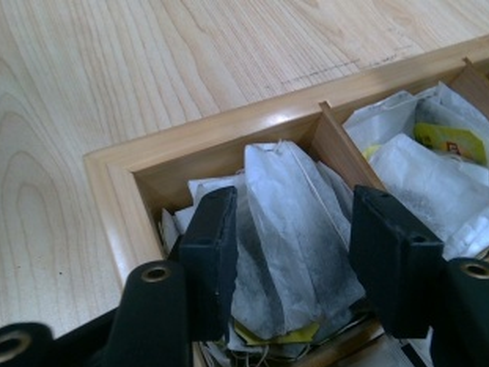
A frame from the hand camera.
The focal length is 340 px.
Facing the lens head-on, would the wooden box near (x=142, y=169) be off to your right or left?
Right
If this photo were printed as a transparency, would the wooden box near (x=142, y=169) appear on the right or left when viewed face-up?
Left
